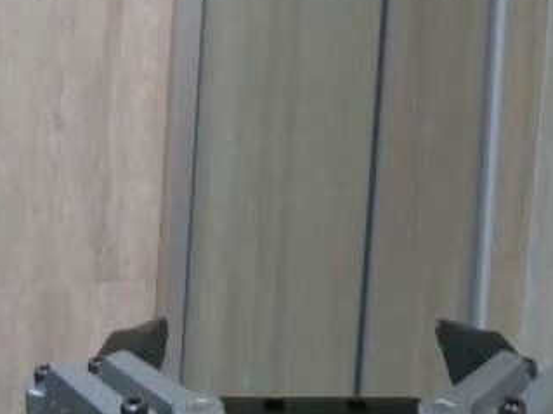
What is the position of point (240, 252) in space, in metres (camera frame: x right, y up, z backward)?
(-0.051, -0.046, -0.804)

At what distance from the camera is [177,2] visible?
0.785 meters

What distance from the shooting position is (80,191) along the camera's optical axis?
0.755m

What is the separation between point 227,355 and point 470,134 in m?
0.463

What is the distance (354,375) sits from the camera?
1.680 ft

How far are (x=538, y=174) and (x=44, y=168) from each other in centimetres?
104.1

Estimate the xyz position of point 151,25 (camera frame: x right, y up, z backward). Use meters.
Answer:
(-0.174, 0.192, -0.778)

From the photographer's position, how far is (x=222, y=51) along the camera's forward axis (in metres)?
0.796

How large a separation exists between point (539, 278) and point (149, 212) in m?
0.897

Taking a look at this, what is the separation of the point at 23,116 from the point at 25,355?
0.233 metres

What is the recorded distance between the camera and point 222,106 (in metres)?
0.806

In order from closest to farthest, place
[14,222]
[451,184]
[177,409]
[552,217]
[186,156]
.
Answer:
1. [177,409]
2. [451,184]
3. [14,222]
4. [186,156]
5. [552,217]

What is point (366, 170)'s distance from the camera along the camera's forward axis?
0.494m

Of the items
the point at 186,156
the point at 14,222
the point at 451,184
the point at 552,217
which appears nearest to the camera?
the point at 451,184

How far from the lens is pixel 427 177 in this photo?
1.528 feet

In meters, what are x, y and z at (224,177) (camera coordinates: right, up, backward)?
(-0.075, 0.034, -0.821)

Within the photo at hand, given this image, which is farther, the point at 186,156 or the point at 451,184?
the point at 186,156

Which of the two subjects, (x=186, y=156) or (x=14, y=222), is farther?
(x=186, y=156)

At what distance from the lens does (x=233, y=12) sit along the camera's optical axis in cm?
79.4

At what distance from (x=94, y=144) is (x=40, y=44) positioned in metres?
0.118

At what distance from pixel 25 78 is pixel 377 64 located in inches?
18.16

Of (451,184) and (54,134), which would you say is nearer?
(451,184)

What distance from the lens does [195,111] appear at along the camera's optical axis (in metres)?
0.793
